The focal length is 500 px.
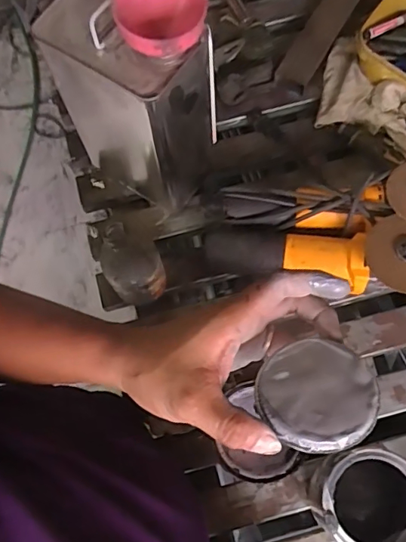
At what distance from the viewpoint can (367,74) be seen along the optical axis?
685 millimetres

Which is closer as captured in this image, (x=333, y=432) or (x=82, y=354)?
(x=333, y=432)

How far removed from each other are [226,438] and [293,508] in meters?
0.301

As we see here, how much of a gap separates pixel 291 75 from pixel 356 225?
11.04 inches

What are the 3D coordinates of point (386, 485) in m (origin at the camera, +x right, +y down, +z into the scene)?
(0.230, 0.270, 0.603)

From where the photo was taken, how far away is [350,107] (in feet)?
2.299

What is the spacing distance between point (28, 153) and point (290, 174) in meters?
1.329

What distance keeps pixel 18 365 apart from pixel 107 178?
1.286 feet

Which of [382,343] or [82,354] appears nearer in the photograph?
[82,354]

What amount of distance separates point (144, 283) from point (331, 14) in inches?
19.64

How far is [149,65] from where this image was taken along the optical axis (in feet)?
1.663

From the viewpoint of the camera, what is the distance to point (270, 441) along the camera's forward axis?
33.0 cm

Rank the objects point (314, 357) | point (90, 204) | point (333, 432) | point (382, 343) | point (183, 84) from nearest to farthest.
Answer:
point (333, 432)
point (314, 357)
point (183, 84)
point (382, 343)
point (90, 204)

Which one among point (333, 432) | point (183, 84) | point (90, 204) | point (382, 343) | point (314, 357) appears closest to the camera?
point (333, 432)

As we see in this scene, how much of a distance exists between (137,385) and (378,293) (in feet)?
1.303

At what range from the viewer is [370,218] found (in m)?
0.603

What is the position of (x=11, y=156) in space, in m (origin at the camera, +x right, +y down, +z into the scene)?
(-0.674, -0.395, 1.824)

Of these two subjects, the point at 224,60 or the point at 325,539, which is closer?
the point at 325,539

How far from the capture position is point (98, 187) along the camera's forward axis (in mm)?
715

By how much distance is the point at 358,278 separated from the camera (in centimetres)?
59.1

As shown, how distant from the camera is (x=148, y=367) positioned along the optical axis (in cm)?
34.8

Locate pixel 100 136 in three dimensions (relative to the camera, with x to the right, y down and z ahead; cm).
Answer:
(-18.2, -23.7, 92.6)

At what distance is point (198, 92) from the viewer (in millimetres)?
551
